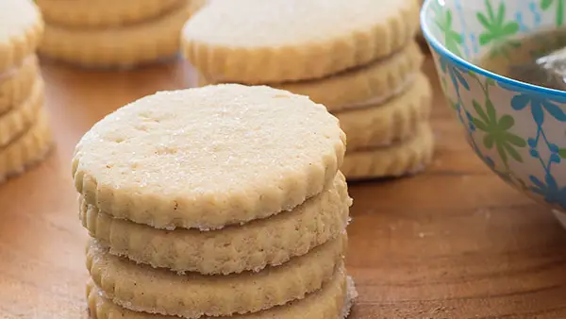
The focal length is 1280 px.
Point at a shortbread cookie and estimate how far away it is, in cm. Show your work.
Position in the image: (208, 156)
Edges: (73, 171), (344, 142)
Size in the image = sqrt((344 - 73)**2 + (171 - 142)**2) = 273 px
Actual size ~ 6.4 cm
Depth = focal length * actual size / size in the image = 1280 * 6.4 / 273 = 30.0 cm
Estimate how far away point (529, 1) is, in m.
0.363
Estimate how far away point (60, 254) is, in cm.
35.2
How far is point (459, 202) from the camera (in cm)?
37.1
